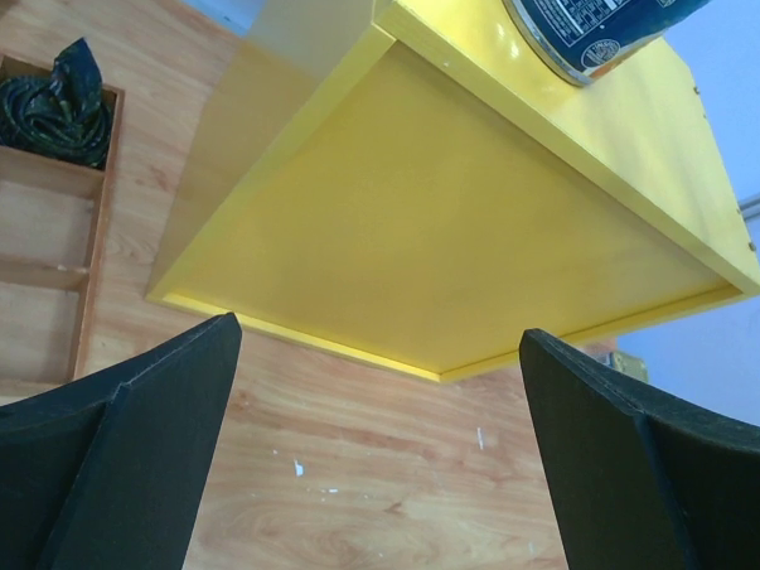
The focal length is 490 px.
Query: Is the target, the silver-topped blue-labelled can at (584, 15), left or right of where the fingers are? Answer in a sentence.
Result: I'd say right.
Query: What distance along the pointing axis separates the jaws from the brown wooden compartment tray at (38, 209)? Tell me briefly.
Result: Something like 202 millimetres.
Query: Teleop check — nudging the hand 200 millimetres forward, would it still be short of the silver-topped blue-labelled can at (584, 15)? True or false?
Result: False.
